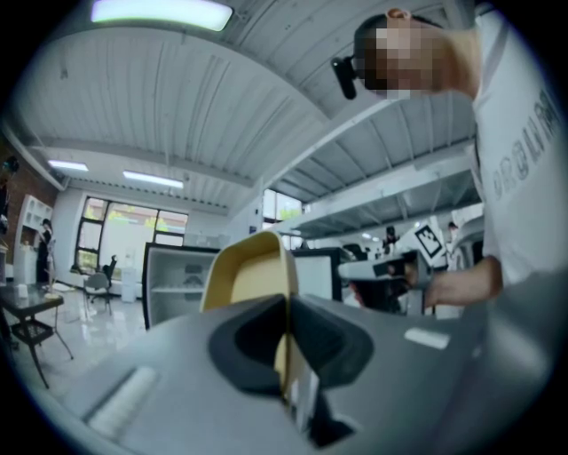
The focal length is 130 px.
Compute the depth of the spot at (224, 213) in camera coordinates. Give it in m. approximately 4.103 meters
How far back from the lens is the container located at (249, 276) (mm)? approximately 174 millimeters
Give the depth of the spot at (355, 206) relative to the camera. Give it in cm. approximately 52.7 centimeters
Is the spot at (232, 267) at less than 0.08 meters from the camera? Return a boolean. false
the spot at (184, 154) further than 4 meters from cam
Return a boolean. false
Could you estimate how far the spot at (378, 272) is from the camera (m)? approximately 0.164 meters
